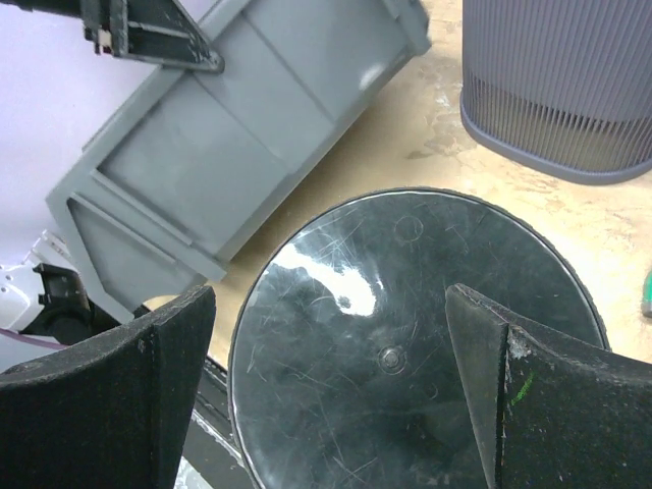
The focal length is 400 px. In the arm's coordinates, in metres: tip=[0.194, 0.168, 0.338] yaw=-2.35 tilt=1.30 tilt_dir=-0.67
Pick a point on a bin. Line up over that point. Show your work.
Bin: at (235, 133)
Spot straight below the gripper: (372, 323)
Offset right in the picture ≈ -0.142 m
Offset up in the picture ≈ 0.200 m
Picture right, in the arm's axes = (cos(yaw), sin(yaw)) = (cos(-2.35), sin(-2.35)) = (-0.703, -0.711)
Picture up, in the arm's axes = (-sin(yaw), cos(yaw)) = (0.711, -0.703)
Move = offset right * picture right + offset up * picture up = -0.142 * (-0.703, -0.711) + 0.200 * (0.711, -0.703) = (0.242, -0.040) m
Goal = tip + move = (0.194, 0.168) + (0.242, -0.040) = (0.436, 0.128) m
Distance to move = sqrt(0.242^2 + (-0.040)^2) = 0.245 m
Lined up already (within 0.02 m)? 0.245 >= 0.02, so no
